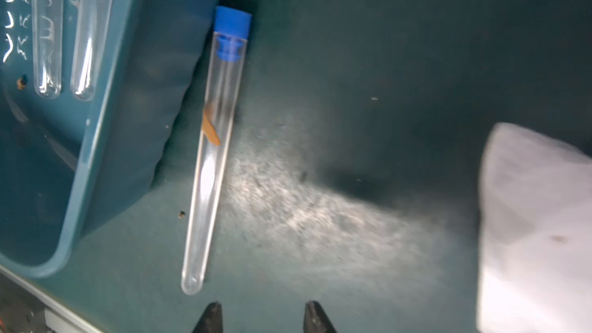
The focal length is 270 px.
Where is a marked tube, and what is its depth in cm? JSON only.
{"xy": [212, 151], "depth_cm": 15.2}
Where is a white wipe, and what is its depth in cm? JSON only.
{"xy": [554, 256], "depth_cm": 9.9}
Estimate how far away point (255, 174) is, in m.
0.151
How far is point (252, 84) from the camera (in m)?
0.139
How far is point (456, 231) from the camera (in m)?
0.121
